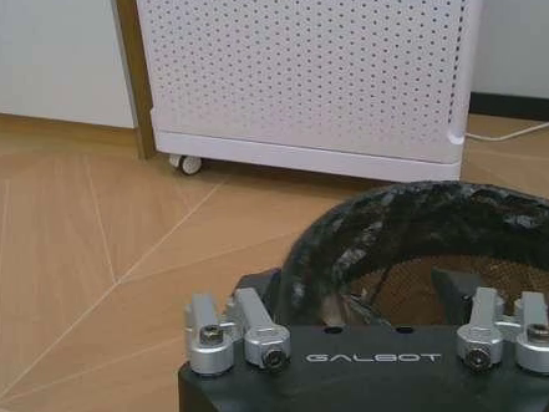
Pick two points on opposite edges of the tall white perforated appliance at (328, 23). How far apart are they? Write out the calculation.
Actual size ≈ 54.0 cm
Edge pixels: (141, 23), (477, 23)
Apparent size = 477 - 141 = 336 px
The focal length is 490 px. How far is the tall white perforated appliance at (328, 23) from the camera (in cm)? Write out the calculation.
Distance from the camera = focal length * actual size / apparent size = 490 * 54.0 / 336 = 78.8 cm
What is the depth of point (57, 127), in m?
1.075
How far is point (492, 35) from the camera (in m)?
1.189
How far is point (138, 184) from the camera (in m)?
0.927
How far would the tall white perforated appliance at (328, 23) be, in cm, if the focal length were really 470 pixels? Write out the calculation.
Distance from the camera = focal length * actual size / apparent size = 470 * 54.0 / 336 = 75.5 cm
